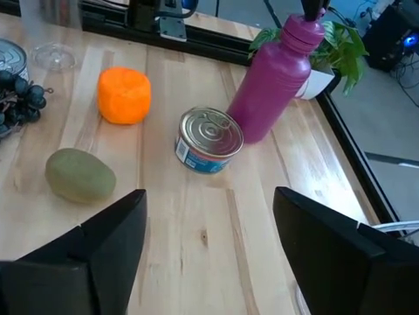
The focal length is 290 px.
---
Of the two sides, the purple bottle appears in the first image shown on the right.
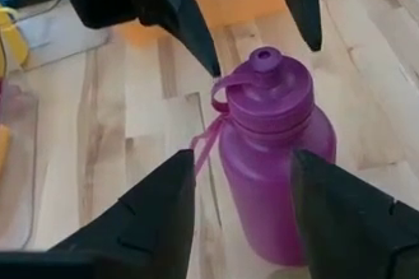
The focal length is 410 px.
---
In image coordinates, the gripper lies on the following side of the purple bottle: left.
